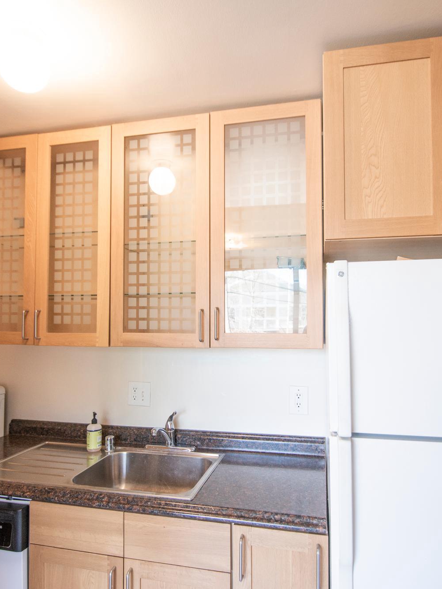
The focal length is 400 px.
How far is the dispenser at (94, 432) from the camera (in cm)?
193.4
